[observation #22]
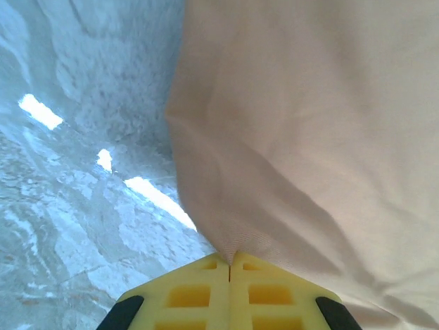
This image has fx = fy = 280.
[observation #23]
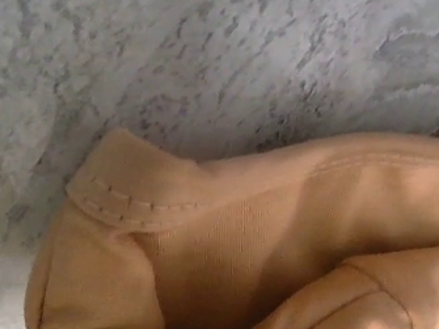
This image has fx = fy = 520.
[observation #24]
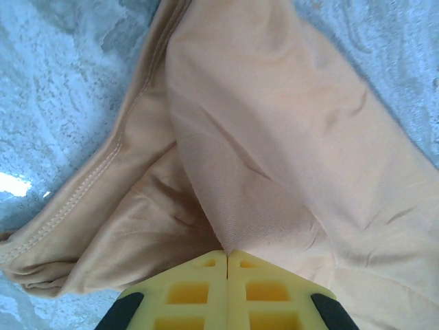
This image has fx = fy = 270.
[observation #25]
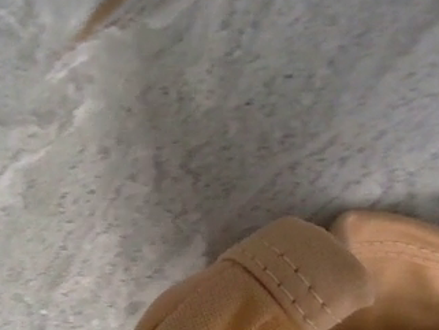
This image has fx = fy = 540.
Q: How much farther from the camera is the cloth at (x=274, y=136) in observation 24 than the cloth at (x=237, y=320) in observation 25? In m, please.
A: 0.080 m
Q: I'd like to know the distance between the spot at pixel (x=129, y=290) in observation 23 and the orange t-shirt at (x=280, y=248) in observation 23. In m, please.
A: approximately 0.035 m
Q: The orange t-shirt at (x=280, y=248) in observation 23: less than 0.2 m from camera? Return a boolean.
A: true
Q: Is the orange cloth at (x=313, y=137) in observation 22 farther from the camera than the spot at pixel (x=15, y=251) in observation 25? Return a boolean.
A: true
